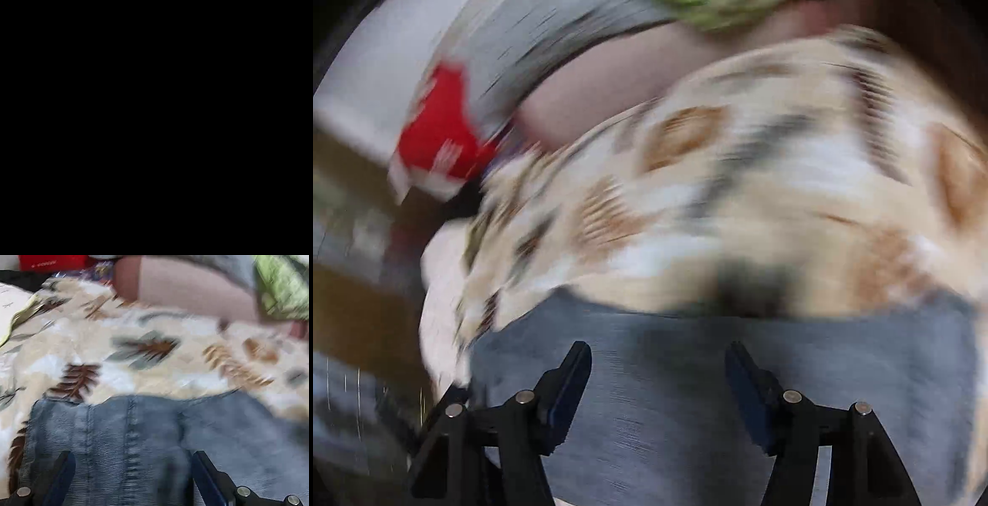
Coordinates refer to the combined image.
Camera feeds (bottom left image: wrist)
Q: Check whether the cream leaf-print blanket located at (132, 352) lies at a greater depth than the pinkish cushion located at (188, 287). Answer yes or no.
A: no
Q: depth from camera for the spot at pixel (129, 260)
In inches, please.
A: about 21.1 in
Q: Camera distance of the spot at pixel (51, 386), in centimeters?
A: about 21.4 cm
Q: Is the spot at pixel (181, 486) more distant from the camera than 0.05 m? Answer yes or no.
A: yes
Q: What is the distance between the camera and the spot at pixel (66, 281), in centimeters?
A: about 51.0 cm
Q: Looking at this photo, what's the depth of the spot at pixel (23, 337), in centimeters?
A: about 32.1 cm
